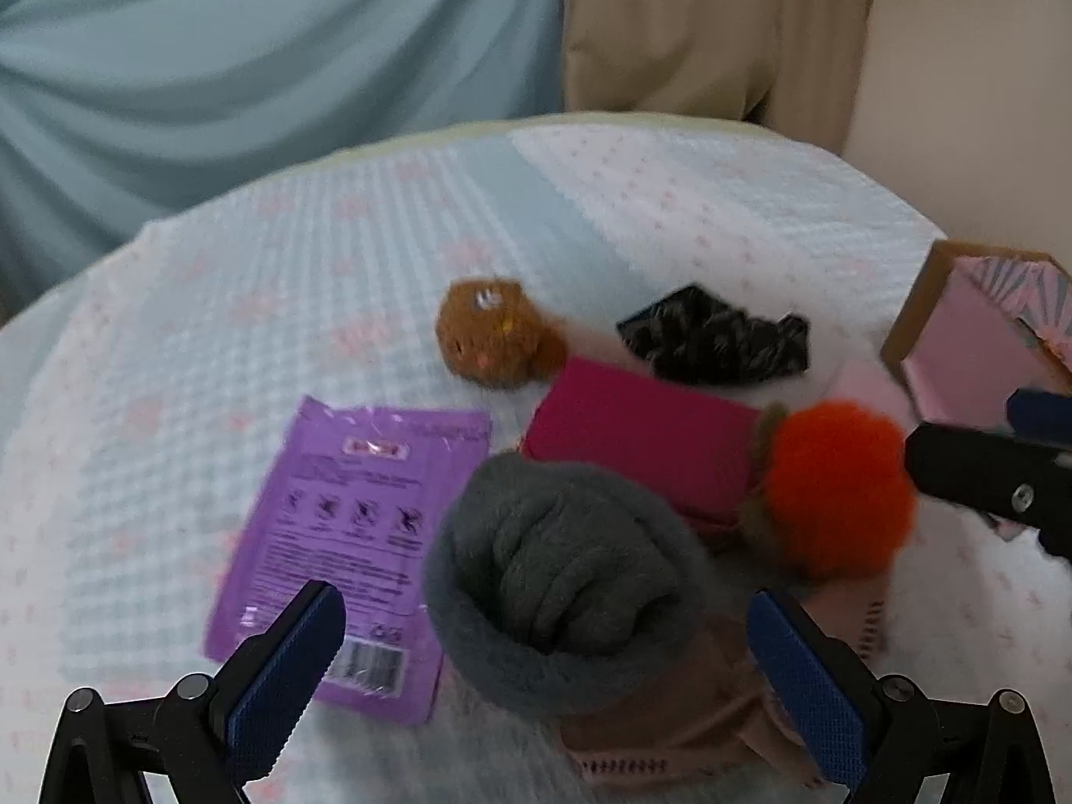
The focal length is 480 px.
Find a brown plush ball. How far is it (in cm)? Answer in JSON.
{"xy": [490, 334], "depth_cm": 25.1}
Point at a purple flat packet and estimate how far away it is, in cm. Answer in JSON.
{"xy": [351, 543], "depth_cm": 20.6}
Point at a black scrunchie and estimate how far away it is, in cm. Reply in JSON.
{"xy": [715, 338], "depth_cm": 24.2}
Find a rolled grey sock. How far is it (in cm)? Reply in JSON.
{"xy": [560, 574], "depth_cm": 13.1}
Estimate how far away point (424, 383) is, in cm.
26.7
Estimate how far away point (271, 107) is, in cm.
52.4
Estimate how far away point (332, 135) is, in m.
0.616
